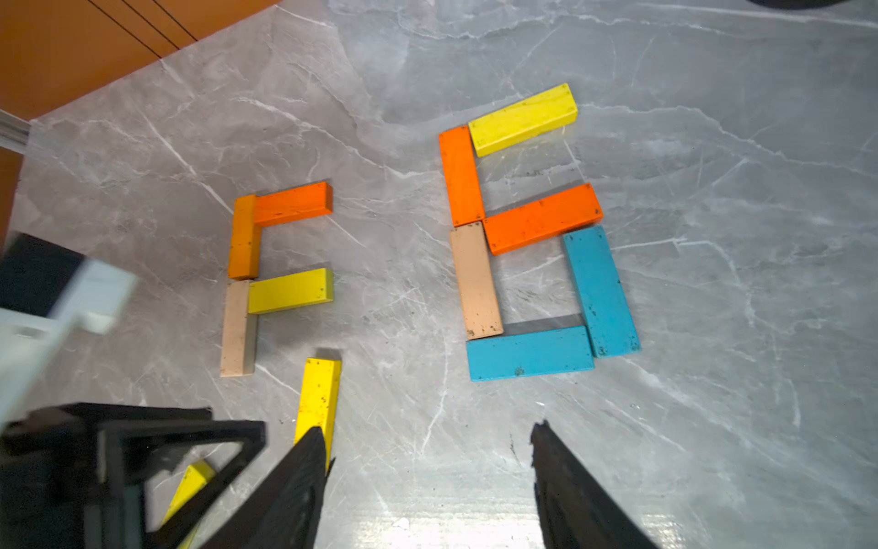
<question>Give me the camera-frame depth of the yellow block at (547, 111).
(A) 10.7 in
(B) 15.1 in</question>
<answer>A</answer>
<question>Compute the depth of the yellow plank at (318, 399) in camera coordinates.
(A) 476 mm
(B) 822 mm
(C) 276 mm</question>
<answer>C</answer>
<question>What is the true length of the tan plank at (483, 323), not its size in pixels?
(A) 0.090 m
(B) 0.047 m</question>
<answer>A</answer>
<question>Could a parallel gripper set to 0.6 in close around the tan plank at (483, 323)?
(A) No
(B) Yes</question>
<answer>A</answer>
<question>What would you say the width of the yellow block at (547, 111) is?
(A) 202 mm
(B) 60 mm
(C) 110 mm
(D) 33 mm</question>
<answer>D</answer>
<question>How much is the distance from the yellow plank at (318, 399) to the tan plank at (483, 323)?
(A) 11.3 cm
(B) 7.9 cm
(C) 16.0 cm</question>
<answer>C</answer>
